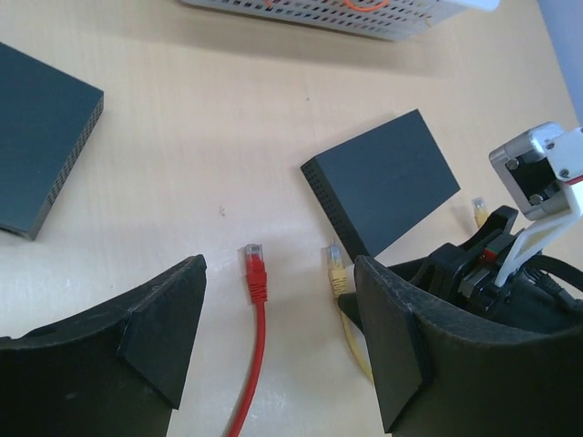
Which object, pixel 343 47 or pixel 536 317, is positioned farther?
pixel 343 47

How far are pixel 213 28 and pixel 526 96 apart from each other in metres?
0.51

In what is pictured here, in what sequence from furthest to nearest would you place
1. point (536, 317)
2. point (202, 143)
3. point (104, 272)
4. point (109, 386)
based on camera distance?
point (202, 143) → point (104, 272) → point (536, 317) → point (109, 386)

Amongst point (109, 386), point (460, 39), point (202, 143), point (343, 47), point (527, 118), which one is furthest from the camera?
point (527, 118)

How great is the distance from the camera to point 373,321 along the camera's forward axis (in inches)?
4.65

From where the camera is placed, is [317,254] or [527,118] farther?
[527,118]

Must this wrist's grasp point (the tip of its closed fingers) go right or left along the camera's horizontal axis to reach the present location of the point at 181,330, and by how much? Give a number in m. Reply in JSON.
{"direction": "left", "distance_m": 0.032}

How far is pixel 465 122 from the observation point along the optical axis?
459 mm

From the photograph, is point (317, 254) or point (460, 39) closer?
point (317, 254)

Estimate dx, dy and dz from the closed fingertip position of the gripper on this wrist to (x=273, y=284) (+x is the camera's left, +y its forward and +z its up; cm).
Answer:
(1.0, 12.4, -3.0)

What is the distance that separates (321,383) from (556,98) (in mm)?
650

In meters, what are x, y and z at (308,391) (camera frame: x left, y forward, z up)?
(-0.011, 0.266, -0.126)

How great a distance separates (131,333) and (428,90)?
17.67 inches

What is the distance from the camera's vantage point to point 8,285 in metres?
0.20

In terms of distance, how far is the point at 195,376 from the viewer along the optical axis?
0.23 metres

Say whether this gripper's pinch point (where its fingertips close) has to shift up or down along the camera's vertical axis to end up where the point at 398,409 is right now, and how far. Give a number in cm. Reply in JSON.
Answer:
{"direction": "down", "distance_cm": 3.2}

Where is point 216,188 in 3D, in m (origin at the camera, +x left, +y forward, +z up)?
(0.059, 0.270, 0.027)

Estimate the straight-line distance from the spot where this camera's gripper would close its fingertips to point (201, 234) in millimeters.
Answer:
123

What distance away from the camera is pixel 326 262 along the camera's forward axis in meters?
0.30

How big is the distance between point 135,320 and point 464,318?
7.8 centimetres

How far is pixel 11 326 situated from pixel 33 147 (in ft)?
0.32

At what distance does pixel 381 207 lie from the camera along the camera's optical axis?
316mm

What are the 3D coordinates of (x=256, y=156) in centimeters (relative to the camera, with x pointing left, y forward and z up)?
(3.1, 29.4, 5.6)

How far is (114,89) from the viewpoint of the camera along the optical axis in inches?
9.86

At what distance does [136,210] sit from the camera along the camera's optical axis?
0.24 m

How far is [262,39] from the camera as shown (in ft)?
1.07

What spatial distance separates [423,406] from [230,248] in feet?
0.67
